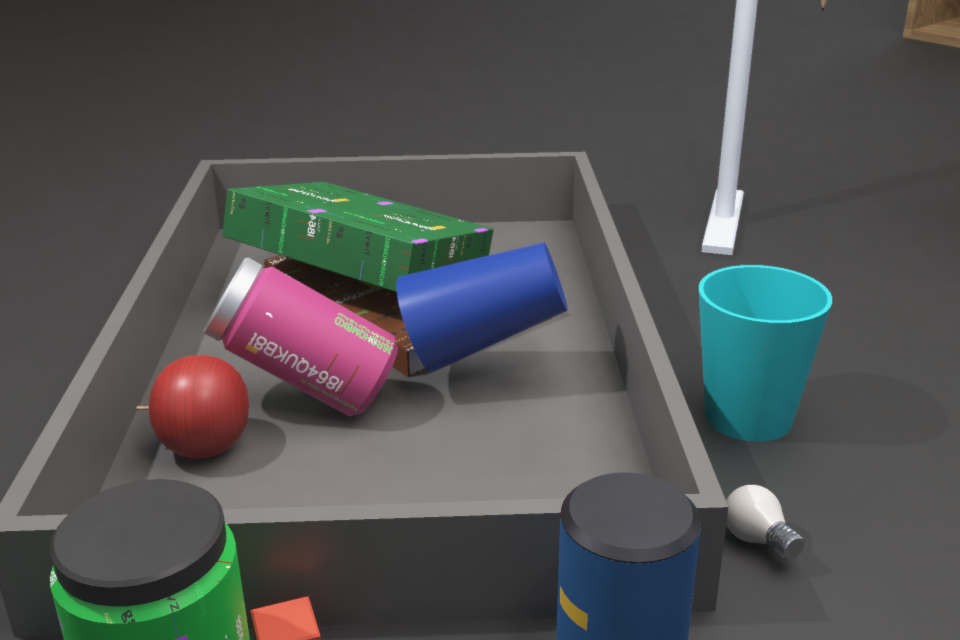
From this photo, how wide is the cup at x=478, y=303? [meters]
0.065 metres
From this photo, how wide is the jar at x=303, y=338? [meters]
0.066 metres
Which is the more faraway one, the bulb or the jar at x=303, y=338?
the jar
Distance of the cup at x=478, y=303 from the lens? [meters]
0.765 metres
